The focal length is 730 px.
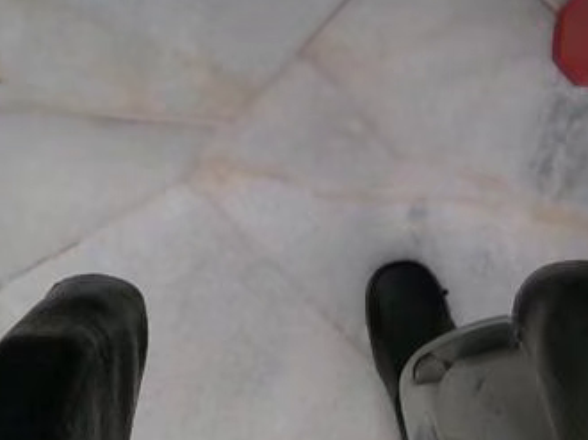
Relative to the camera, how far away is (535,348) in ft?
0.32

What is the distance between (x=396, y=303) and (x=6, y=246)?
0.35 m

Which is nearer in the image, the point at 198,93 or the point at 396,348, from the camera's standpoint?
the point at 396,348

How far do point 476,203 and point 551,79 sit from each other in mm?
121

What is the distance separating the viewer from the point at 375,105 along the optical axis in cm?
62.7

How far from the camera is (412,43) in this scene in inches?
24.60

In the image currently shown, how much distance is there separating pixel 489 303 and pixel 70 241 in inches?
14.71

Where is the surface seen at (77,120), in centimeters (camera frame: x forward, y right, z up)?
(64.6, -19.3, 8.8)

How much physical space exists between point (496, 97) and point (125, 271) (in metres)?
0.36

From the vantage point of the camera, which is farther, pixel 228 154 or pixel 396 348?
pixel 228 154

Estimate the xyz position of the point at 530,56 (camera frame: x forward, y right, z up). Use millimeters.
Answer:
(619, 198, 138)

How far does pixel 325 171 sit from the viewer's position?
63.0cm

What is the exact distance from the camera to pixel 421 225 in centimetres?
62.6

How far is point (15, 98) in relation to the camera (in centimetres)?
65.0

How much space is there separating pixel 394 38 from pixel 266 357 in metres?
0.30

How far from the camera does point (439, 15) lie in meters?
0.62

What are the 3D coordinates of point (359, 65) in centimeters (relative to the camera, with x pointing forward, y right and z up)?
(62.8, 5.5, 13.2)

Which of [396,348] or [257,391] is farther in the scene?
[257,391]

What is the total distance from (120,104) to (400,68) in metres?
0.25

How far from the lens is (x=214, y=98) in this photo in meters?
0.64

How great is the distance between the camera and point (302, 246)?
63.2cm
